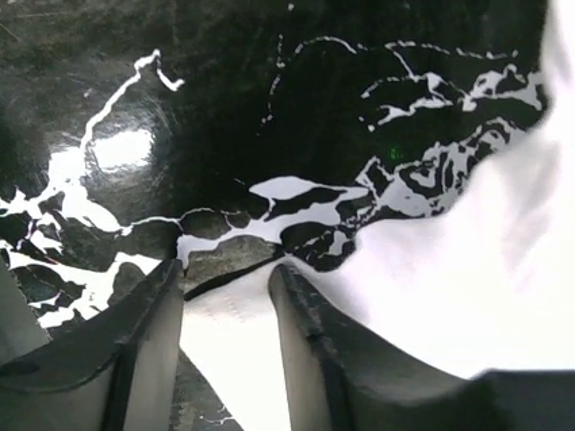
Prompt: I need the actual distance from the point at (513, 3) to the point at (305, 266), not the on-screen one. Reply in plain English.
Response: Best guess: 8.3 centimetres.

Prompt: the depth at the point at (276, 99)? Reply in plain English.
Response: 12.9 centimetres.

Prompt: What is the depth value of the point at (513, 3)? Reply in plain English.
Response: Depth: 12.3 centimetres.

